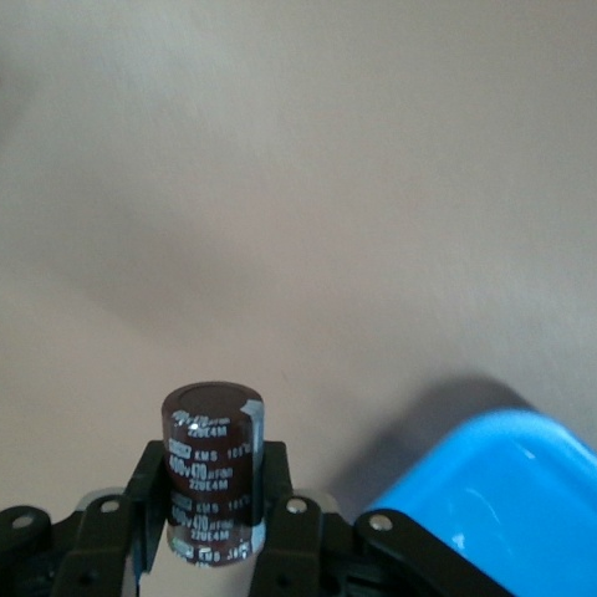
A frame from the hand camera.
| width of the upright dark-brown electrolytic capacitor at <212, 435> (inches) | 1.0 |
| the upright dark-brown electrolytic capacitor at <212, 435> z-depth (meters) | 0.127 |
